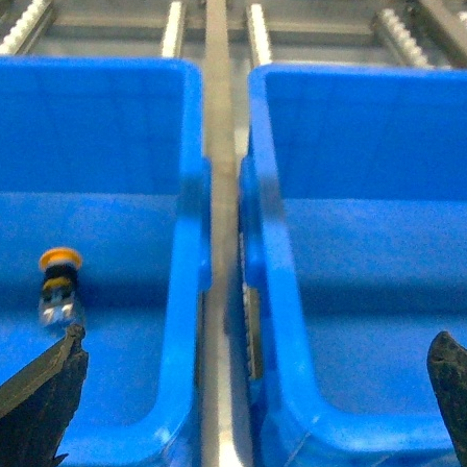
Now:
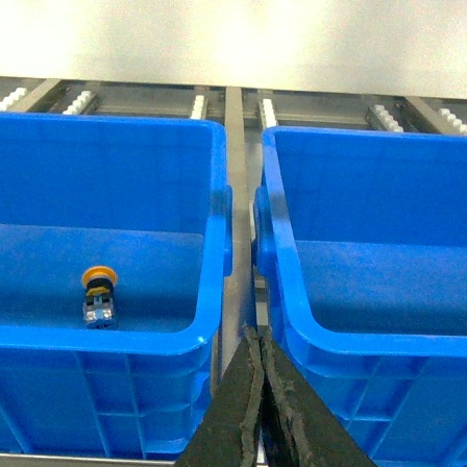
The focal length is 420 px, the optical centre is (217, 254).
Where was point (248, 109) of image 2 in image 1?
[234, 18]
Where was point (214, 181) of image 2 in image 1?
[185, 159]
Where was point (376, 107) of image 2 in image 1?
[385, 13]
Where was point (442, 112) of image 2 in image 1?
[462, 16]
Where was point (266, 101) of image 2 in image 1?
[255, 7]
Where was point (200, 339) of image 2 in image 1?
[165, 435]
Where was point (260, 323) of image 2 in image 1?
[248, 315]
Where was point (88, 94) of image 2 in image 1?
[41, 2]
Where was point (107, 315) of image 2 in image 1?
[68, 313]
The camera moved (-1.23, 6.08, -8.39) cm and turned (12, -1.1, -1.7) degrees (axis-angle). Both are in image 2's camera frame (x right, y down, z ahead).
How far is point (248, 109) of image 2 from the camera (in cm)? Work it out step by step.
Same point in image 1: (234, 18)
Lens distortion: small
Corrected for the turn = (234, 18) rotated by (-12, 1.1, 1.7) degrees = (245, 123)
Disparity in y = 123 − 109 = 14 px
Pixels from centre = 123 − 254 = -131 px
Depth = (focal length × move down − pixels from centre × move ahead) / disparity = (420 × 6.08 − (-131) × (-8.39)) / 14 = (2553.6 − 1099.09) / 14 = 1454.51 / 14 = 103.9 cm
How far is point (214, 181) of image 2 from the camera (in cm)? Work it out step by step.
Same point in image 1: (185, 159)
Lens distortion: small
Corrected for the turn = (185, 159) rotated by (-12, 1.1, 1.7) degrees = (195, 248)
Disparity in y = 248 − 181 = 67 px
Pixels from centre = 248 − 254 = -6 px
Depth = (focal length × move down − pixels from centre × move ahead) / disparity = (420 × 6.08 − (-6) × (-8.39)) / 67 = (2553.6 − 50.34) / 67 = 2503.26 / 67 = 37.4 cm
